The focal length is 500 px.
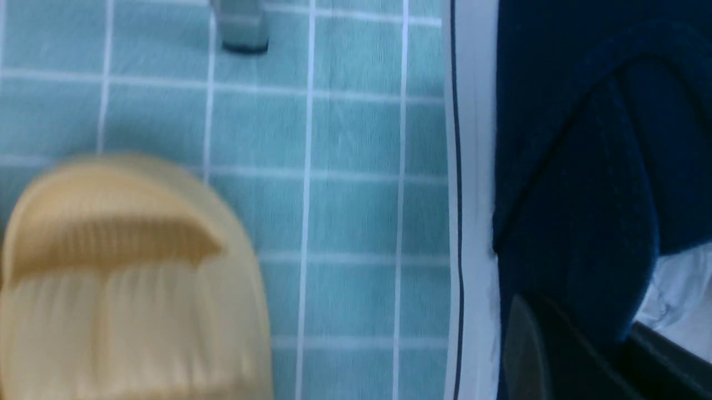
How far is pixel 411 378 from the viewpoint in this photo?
258mm

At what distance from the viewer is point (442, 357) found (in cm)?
26.0

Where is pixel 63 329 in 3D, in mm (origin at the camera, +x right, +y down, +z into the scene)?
(-109, 46, 187)

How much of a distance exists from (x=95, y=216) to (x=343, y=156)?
0.384 ft

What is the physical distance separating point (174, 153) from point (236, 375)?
0.111 metres

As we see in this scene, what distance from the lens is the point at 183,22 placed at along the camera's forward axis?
0.251 metres

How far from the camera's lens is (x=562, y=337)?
0.312 feet

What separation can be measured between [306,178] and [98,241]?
0.321 feet

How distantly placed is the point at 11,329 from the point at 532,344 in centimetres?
19.4

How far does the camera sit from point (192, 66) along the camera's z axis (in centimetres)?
25.0

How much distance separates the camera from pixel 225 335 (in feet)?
0.681

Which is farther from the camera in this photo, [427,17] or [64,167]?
[427,17]

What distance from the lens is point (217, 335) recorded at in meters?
0.205

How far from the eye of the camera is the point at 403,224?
0.856 ft

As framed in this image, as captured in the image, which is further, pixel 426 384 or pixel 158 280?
pixel 426 384

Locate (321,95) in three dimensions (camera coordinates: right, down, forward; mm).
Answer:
(-19, -57, 258)

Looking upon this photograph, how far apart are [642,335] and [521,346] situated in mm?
23

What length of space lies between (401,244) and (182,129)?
0.406 feet

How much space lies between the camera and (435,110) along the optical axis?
26.6 centimetres

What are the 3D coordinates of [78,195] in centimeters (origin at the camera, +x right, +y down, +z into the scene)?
(-12.1, -0.5, 21.8)

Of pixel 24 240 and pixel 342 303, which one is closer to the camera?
pixel 24 240
